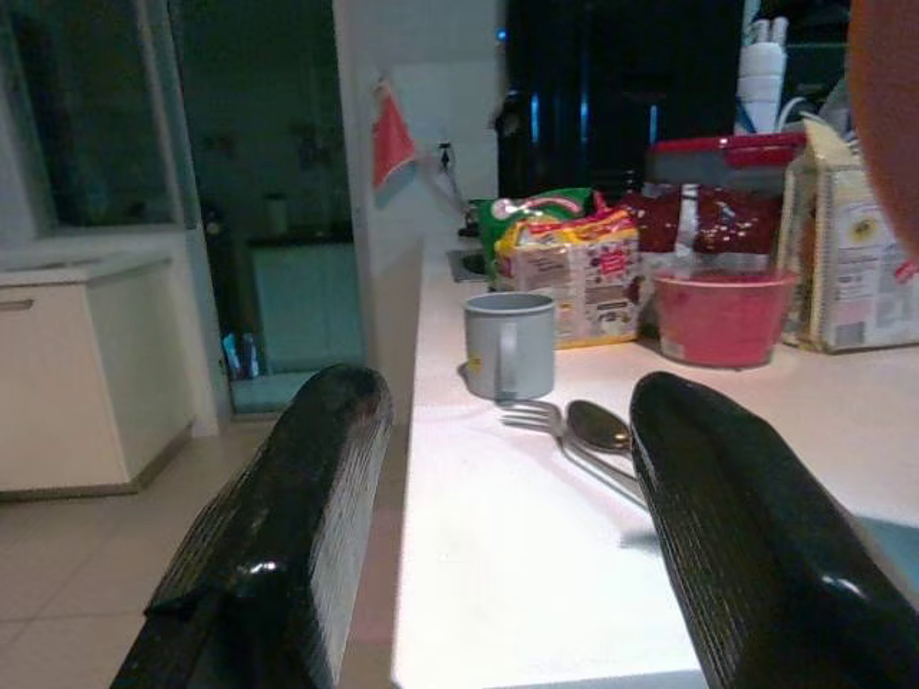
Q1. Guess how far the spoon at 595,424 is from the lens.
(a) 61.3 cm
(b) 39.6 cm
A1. (b)

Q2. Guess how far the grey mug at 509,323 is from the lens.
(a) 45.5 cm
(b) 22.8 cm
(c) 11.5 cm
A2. (a)

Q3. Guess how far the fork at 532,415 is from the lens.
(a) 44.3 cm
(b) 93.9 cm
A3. (a)

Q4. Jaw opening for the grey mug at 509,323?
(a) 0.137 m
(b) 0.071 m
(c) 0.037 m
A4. (b)

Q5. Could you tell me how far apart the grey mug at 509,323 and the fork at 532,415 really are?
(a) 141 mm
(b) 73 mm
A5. (b)

